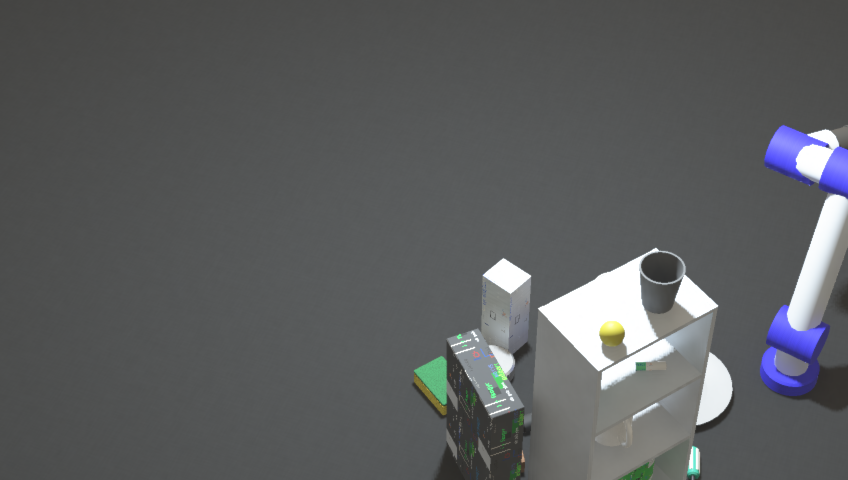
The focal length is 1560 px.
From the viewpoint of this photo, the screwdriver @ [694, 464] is 2.79 m away.
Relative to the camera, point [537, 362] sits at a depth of 2.52 m.
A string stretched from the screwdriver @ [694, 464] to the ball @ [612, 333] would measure 0.55 m.
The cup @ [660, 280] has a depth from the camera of 2.44 m.
